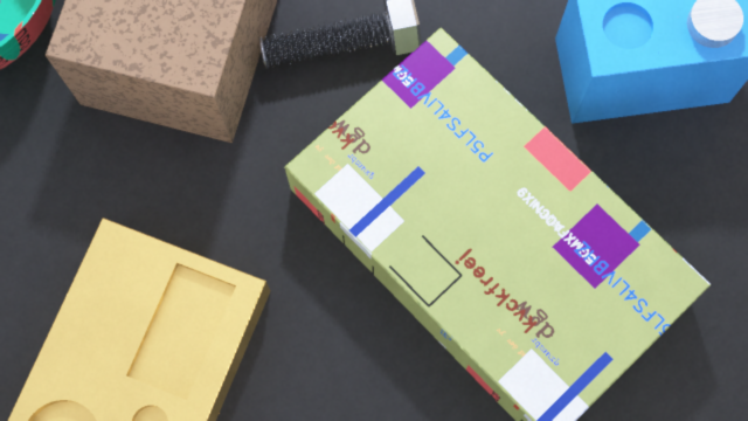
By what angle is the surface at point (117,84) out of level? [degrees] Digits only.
90
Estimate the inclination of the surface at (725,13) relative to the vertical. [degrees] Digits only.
90
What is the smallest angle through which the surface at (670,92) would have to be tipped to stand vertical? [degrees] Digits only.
0
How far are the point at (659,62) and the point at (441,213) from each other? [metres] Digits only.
0.14
